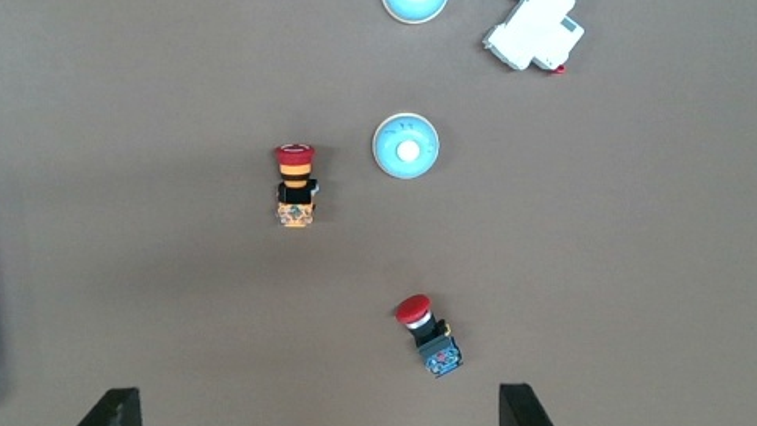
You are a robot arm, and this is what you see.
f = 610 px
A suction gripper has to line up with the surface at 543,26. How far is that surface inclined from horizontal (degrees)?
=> 1°
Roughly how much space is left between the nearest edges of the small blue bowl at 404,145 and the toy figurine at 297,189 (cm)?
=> 6 cm
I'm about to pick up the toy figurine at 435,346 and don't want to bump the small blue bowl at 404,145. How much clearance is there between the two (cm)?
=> 12 cm
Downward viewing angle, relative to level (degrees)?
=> 76°
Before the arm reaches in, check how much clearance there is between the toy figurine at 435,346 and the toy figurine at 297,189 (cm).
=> 13 cm
